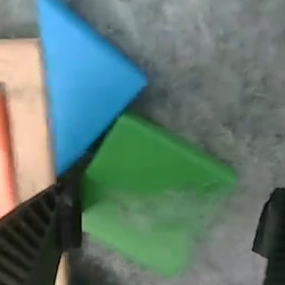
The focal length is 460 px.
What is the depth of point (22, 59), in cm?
11.4
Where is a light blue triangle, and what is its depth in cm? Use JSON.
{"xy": [80, 83], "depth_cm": 11.6}
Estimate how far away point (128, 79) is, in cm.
11.5
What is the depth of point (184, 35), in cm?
12.0
